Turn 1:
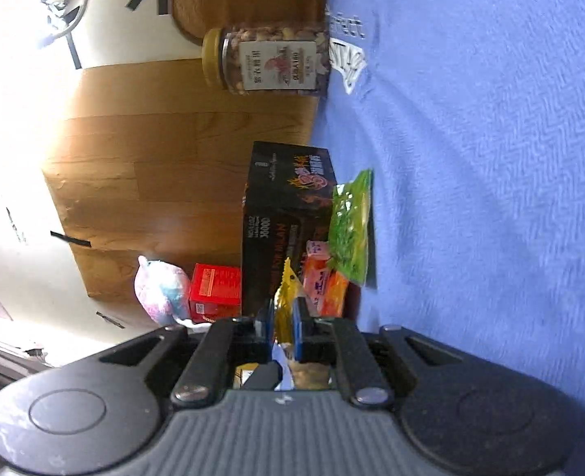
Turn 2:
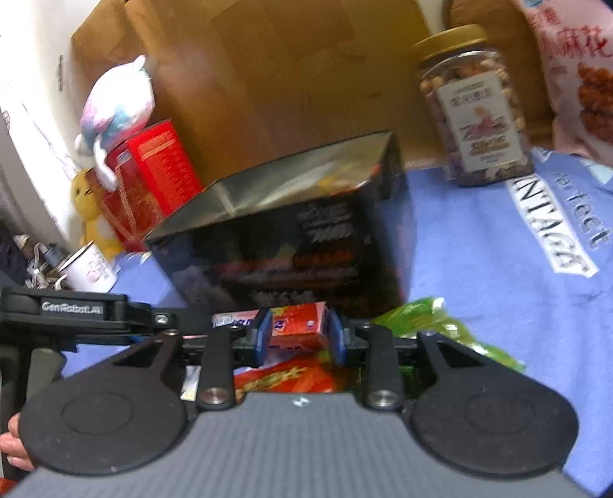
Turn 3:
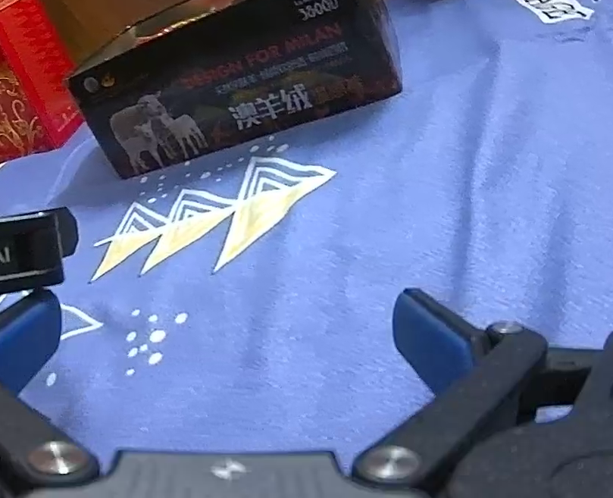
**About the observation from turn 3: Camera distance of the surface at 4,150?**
About 53.2 cm.

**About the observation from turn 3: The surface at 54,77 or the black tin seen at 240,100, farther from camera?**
Farther: the surface at 54,77

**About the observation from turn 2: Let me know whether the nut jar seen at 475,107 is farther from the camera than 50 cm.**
no

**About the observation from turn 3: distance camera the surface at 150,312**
25.0 cm, roughly.

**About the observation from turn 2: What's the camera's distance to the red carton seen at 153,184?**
I'd say 38.7 cm.

